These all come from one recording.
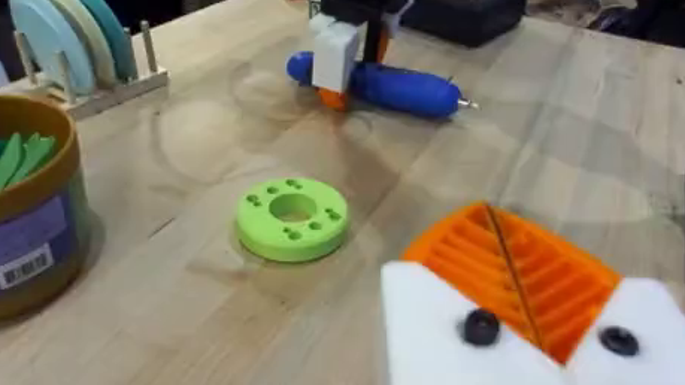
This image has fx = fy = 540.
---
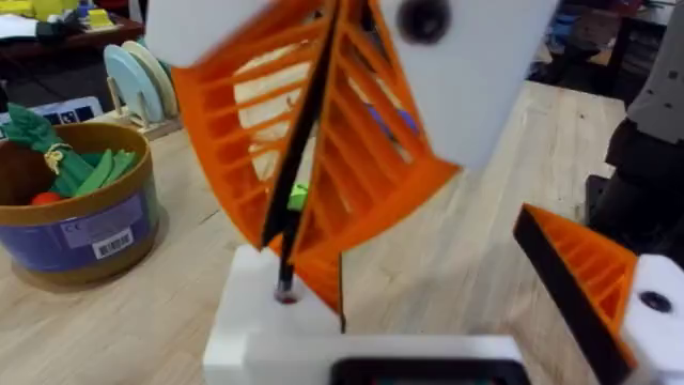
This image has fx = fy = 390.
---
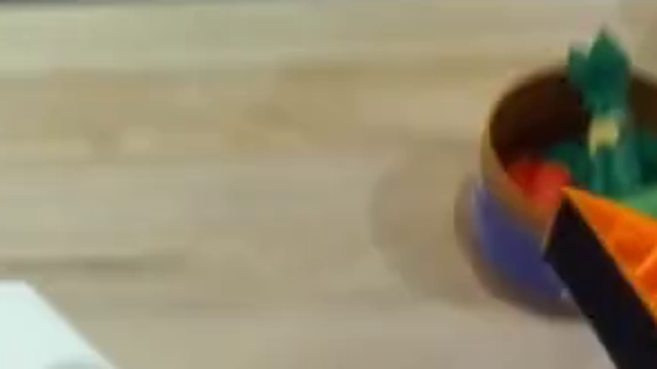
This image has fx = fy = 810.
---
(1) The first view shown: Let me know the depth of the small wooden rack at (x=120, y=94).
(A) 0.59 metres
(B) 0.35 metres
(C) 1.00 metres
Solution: A
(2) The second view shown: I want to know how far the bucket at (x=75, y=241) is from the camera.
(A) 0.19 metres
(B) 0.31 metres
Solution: B
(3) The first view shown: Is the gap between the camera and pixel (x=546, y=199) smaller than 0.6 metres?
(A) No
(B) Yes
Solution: B
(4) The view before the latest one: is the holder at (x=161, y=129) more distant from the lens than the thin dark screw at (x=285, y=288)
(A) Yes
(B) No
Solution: A
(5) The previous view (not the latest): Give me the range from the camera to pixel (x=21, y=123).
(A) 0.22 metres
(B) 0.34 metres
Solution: B
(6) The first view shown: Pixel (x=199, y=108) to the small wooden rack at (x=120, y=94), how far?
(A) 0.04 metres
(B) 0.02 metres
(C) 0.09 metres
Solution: C
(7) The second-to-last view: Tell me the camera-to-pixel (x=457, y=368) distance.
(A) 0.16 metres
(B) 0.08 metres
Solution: B
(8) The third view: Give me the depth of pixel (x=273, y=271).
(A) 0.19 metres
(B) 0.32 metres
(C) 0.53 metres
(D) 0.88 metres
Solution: C
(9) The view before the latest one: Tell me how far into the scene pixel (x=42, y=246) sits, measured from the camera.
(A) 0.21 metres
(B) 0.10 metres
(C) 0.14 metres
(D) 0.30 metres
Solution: D
